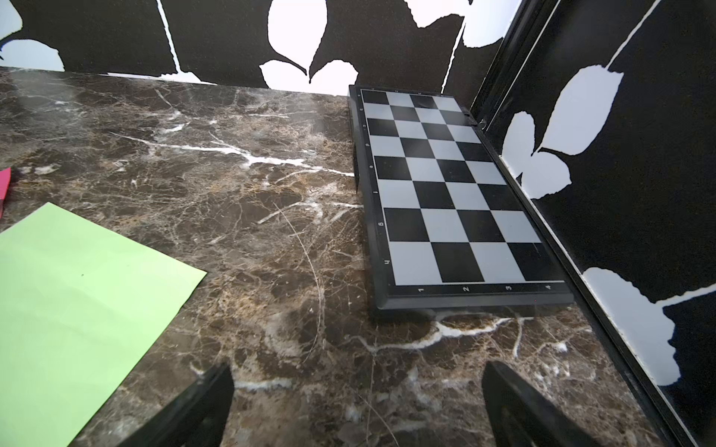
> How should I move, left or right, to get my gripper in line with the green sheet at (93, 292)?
left
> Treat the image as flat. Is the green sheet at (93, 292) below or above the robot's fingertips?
above
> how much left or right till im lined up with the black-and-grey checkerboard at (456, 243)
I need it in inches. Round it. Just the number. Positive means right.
3
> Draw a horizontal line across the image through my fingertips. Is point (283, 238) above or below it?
above
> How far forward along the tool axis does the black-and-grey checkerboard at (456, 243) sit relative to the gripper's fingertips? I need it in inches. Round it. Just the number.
4
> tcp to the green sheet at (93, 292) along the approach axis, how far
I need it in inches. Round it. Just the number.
3
